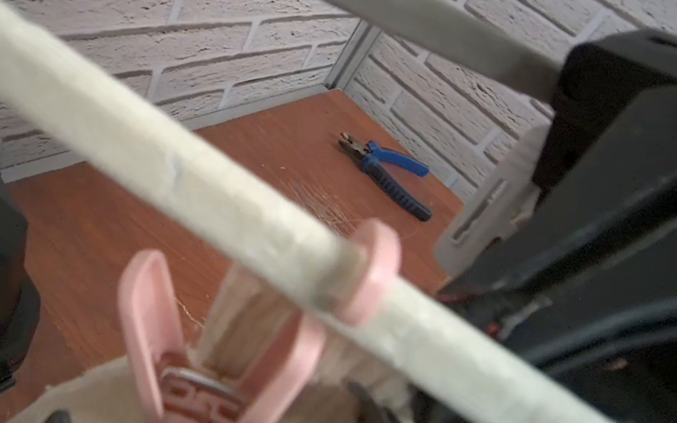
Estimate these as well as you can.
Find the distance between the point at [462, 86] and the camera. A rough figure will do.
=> 77 cm.
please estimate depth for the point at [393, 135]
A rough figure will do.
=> 84 cm.
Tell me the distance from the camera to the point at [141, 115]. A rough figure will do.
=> 6 cm.
